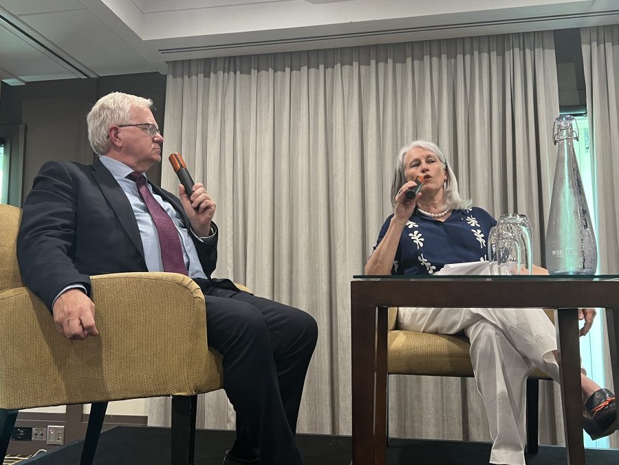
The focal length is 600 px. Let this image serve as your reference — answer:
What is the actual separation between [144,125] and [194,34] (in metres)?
1.28

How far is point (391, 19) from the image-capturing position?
294cm

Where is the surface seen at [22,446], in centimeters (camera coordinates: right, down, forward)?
(-157, 117, 324)

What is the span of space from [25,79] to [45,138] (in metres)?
0.39

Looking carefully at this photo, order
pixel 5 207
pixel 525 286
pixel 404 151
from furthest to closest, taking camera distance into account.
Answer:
pixel 404 151, pixel 5 207, pixel 525 286

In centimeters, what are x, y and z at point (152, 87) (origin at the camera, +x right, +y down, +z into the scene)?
(-92, -85, 350)

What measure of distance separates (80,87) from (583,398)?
10.2ft

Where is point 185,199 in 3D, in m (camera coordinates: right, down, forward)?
(-0.41, -0.11, 1.96)

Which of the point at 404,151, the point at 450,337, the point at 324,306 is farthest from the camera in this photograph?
the point at 324,306

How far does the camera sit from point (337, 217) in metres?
3.12

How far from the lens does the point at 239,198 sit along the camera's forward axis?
3.24 m

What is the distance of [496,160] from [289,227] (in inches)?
43.3

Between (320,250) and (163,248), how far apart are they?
4.59 feet

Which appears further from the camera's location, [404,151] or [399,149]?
[399,149]

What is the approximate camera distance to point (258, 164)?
326 centimetres

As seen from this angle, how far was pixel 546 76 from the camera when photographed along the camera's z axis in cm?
307

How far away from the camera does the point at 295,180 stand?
10.5 feet

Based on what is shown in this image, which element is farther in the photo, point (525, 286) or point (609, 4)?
point (609, 4)

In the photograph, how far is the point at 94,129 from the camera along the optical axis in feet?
6.56

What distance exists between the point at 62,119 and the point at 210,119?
3.05 ft

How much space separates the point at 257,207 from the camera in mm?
3226

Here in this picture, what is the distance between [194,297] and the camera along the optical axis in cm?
145

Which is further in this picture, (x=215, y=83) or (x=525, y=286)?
(x=215, y=83)
